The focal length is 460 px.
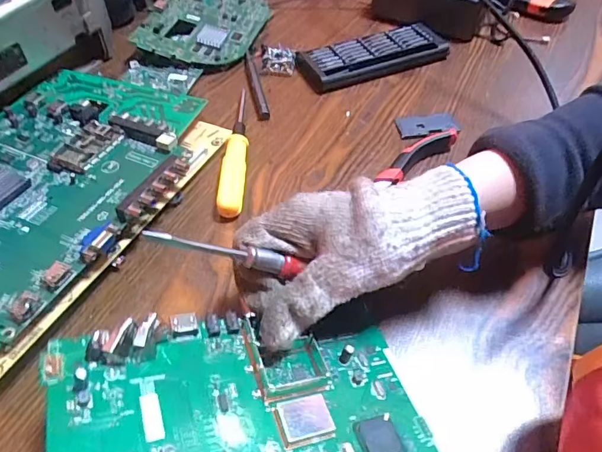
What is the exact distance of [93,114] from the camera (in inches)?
15.57

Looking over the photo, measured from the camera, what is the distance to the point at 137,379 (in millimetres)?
233

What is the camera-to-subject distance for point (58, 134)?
39.1 cm

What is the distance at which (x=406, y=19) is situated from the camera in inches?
22.20

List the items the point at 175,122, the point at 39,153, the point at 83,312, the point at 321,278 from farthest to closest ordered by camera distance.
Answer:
the point at 175,122
the point at 39,153
the point at 83,312
the point at 321,278

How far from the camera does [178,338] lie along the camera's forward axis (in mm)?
256

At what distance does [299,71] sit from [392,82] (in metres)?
0.099

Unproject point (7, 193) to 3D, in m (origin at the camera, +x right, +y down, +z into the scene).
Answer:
(-0.215, -0.024, 0.339)

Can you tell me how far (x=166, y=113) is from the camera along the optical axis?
421 mm

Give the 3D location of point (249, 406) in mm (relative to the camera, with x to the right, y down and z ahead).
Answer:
(-27, 93, 239)

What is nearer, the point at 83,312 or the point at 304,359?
the point at 304,359

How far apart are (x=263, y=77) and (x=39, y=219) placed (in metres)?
0.264

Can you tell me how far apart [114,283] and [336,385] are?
0.172 meters

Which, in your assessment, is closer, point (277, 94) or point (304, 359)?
point (304, 359)

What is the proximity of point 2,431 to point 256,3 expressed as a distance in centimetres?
50.3

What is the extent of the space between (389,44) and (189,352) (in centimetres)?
40.2

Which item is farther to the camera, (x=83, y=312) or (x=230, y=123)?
(x=230, y=123)

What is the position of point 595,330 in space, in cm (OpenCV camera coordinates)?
(33.2, 11.8, 52.1)

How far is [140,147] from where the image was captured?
383 mm

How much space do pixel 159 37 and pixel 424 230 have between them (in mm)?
387

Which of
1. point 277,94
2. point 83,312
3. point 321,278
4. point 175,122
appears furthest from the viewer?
point 277,94

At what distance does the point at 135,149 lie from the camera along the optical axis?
0.382m

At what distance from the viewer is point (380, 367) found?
279 mm
